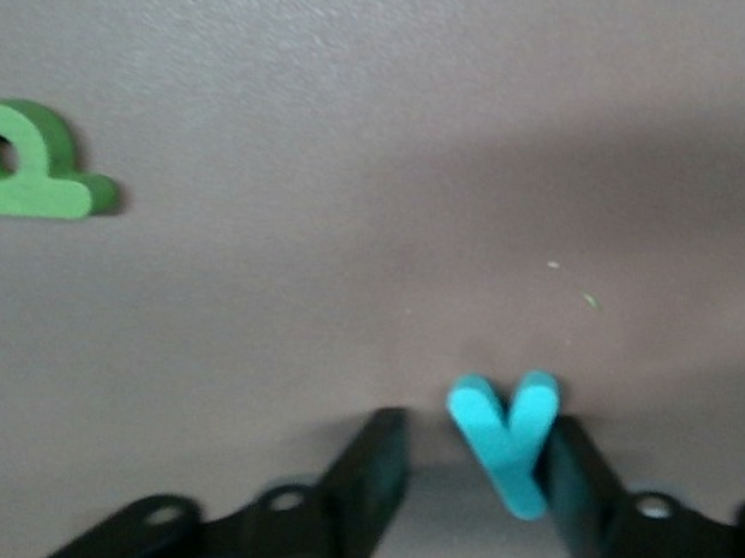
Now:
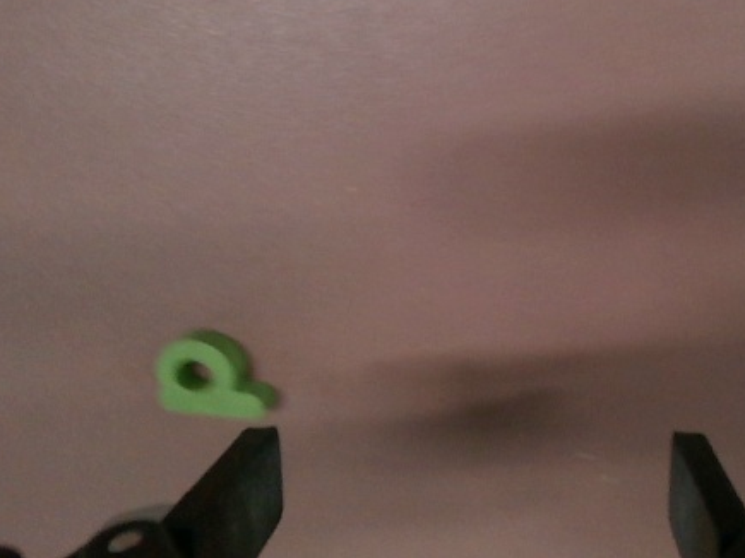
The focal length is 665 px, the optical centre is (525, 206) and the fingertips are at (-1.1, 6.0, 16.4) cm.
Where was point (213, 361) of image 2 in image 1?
[22, 135]
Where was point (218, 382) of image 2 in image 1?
[27, 165]
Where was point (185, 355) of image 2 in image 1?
out of view
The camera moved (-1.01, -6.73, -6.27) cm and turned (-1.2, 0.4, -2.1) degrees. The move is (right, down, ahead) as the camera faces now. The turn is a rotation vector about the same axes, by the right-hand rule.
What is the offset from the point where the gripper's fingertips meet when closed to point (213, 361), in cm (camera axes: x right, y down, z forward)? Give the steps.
Same point in image 1: (22, 135)
Lens distortion: small
Corrected for the turn = (22, 135) rotated by (1.2, -0.4, 2.1) degrees = (16, 102)
Shift in y = 102 − 361 = -259 px
Pixels from centre = 102 − 206 = -104 px
Depth = (focal length × move down − pixels from centre × move ahead) / shift = (665 × (-6.73) − (-104) × (-6.27)) / (-259) = (-4475.45 − 652.08) / (-259) = -5127.53 / (-259) = 19.8 cm
Right of the camera = (x − centre x) × depth / focal length = (213 − 525) × 19.8 / 665 = -9.3 cm
Down from the camera = (y − centre y) × depth / focal length = (361 − 206) × 19.8 / 665 = 4.6 cm
Offset = (right, down, depth) − fingertips = (-9.3, 4.6, 19.8) − (-1.1, 6.0, 16.4) = (-8.2, -1.4, 3.4) cm
Between the fingers? no
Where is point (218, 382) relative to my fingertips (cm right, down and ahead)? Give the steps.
Same point in image 1: (27, 165)
Lens distortion: small
Corrected for the turn = (27, 165) rotated by (1.2, -0.4, 2.1) degrees = (21, 132)
Shift in y = 132 − 382 = -250 px
Pixels from centre = 132 − 206 = -74 px
Depth = (focal length × move down − pixels from centre × move ahead) / shift = (665 × (-6.73) − (-74) × (-6.27)) / (-250) = (-4475.45 − 463.98) / (-250) = -4939.43 / (-250) = 19.8 cm
Right of the camera = (x − centre x) × depth / focal length = (218 − 525) × 19.8 / 665 = -9.1 cm
Down from the camera = (y − centre y) × depth / focal length = (382 − 206) × 19.8 / 665 = 5.2 cm
Offset = (right, down, depth) − fingertips = (-9.1, 5.2, 19.8) − (-1.1, 6.0, 16.4) = (-8.0, -0.8, 3.4) cm
Between the fingers? no
